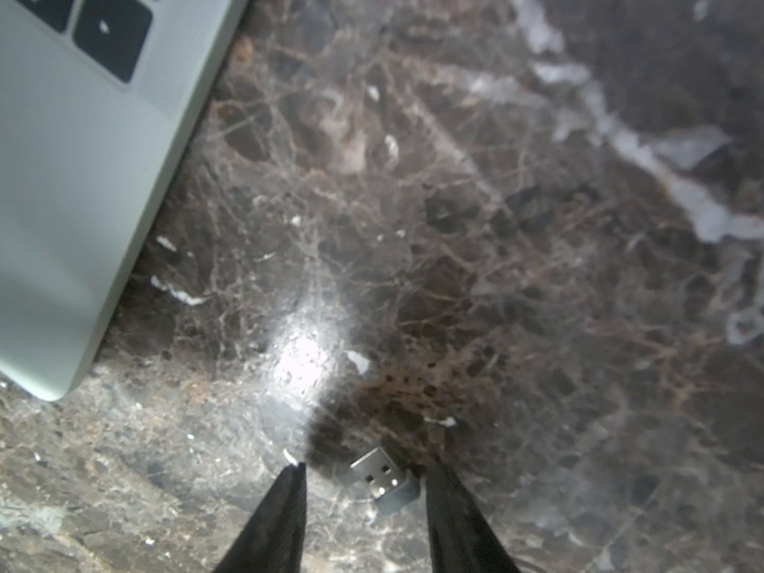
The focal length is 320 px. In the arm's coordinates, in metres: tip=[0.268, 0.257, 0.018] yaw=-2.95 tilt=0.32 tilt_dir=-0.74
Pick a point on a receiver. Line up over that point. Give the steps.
Receiver: at (379, 478)
Spot straight below the gripper: (367, 464)
Offset right in the picture ~ 0.004 m
Offset up in the picture ~ -0.004 m
Picture right, in the arm's axes = (cos(yaw), sin(yaw)) = (cos(-2.95), sin(-2.95)) = (-0.982, -0.190)
Picture up, in the arm's axes = (-sin(yaw), cos(yaw)) = (0.190, -0.982)
Move = offset right * picture right + offset up * picture up = 0.004 * (-0.982, -0.190) + (-0.004) * (0.190, -0.982) = (-0.005, 0.003) m
Target = tip + move = (0.268, 0.257) + (-0.005, 0.003) = (0.263, 0.260) m
Distance to move = sqrt((-0.005)**2 + 0.003**2) = 0.006 m
Already lined up (within 0.02 m)? 0.006 < 0.02, so yes
